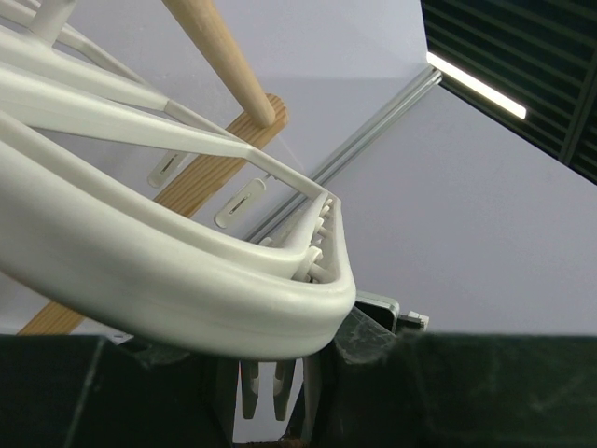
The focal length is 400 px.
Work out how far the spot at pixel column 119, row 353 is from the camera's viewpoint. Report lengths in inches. about 1.6 in
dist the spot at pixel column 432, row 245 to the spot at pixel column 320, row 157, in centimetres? about 31.4 cm
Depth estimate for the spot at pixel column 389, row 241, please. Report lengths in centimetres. about 83.4 cm
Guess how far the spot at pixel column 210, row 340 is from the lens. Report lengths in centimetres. about 7.1 cm
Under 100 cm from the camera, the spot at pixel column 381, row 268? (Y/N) Y
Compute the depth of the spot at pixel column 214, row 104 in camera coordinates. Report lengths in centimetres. about 64.7 cm
